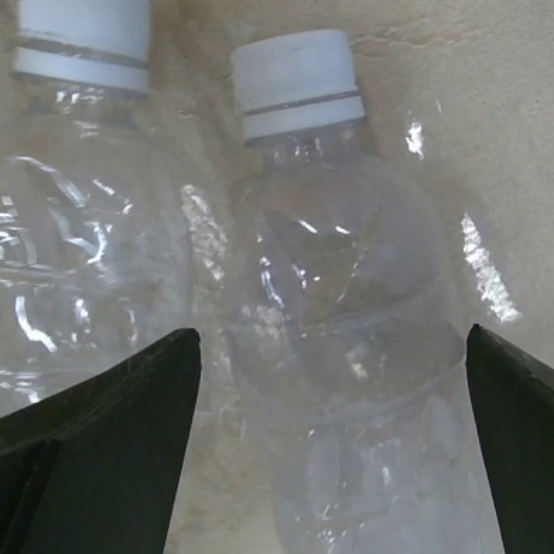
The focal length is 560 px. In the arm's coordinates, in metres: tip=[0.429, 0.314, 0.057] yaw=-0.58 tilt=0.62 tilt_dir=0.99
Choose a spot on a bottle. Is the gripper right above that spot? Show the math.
Bottle: pixel (342, 318)
Going straight down, the gripper lands at: (331, 320)
Offset right in the picture ≈ 0.003 m
Offset up in the picture ≈ 0.001 m
Picture right, in the arm's axes = (cos(yaw), sin(yaw)) = (cos(-0.58), sin(-0.58)) = (0.836, -0.548)
Picture up, in the arm's axes = (-sin(yaw), cos(yaw)) = (0.548, 0.836)
Move = offset right · picture right + offset up · picture up = 0.003 · (0.836, -0.548) + 0.001 · (0.548, 0.836) = (0.003, -0.001) m
Goal = tip + move = (0.429, 0.314) + (0.003, -0.001) = (0.432, 0.313) m
Length of the move = √(0.003² + (-0.001)²) = 0.003 m
Lined up (within 0.02 m)? 0.003 < 0.02, so yes
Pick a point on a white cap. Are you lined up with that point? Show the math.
White cap: pixel (283, 71)
Going straight down, the gripper lands at: (331, 320)
Offset right in the picture ≈ -0.014 m
Offset up in the picture ≈ 0.070 m
Picture right, in the arm's axes = (cos(yaw), sin(yaw)) = (cos(-0.58), sin(-0.58)) = (0.836, -0.548)
Picture up, in the arm's axes = (-sin(yaw), cos(yaw)) = (0.548, 0.836)
Move = offset right · picture right + offset up · picture up = -0.014 · (0.836, -0.548) + 0.070 · (0.548, 0.836) = (0.027, 0.066) m
Goal = tip + move = (0.429, 0.314) + (0.027, 0.066) = (0.456, 0.380) m
Length of the move = √(0.027² + 0.066²) = 0.071 m
Lined up (within 0.02 m)? 0.071 ≥ 0.02, so no
